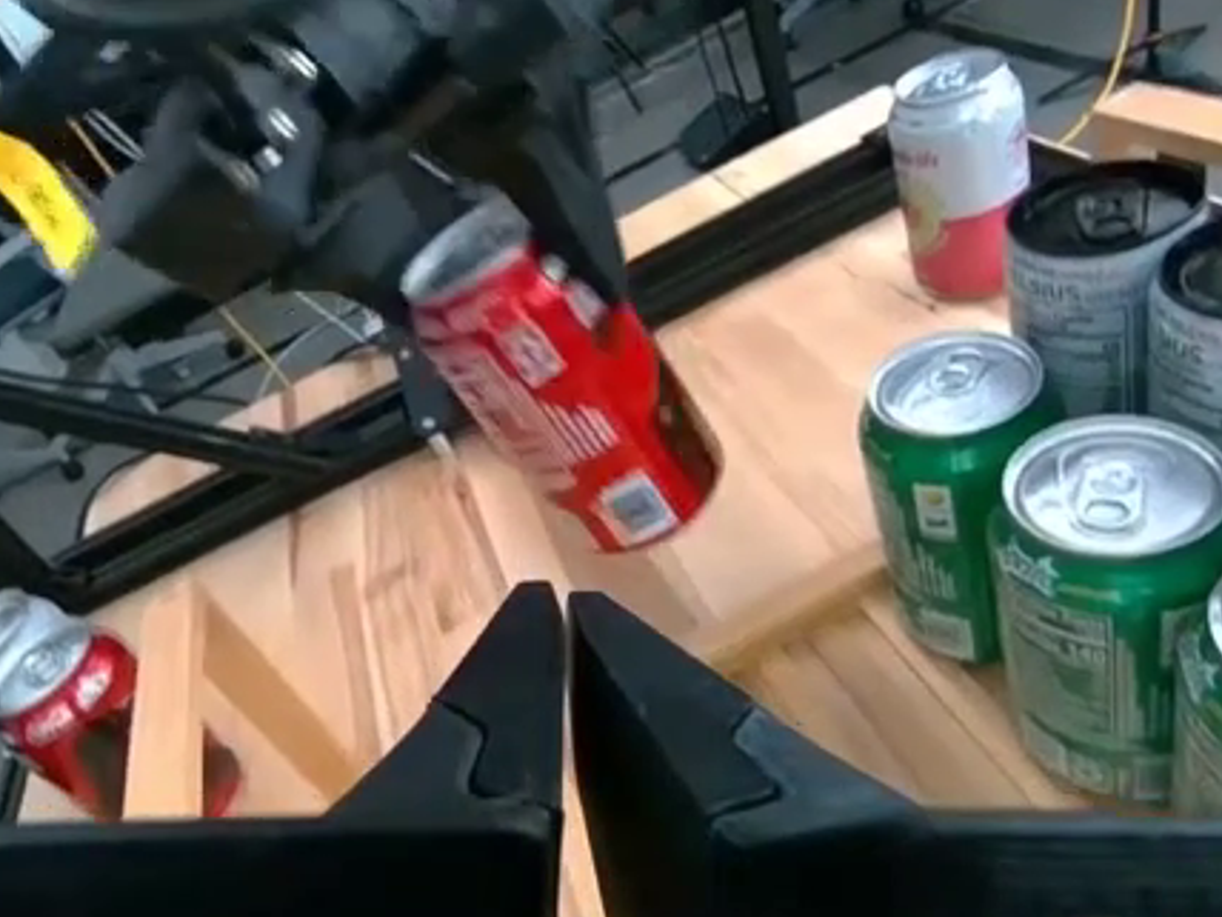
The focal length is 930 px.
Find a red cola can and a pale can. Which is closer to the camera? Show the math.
Red cola can: pixel (543, 352), depth: about 29.0 cm
Pale can: pixel (955, 118), depth: about 46.9 cm
Depths: 29.0 < 46.9
Answer: red cola can
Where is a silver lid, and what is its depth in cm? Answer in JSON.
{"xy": [1120, 487], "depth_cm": 25.3}
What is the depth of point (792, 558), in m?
0.447
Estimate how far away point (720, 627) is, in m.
0.418
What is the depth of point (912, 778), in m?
0.344
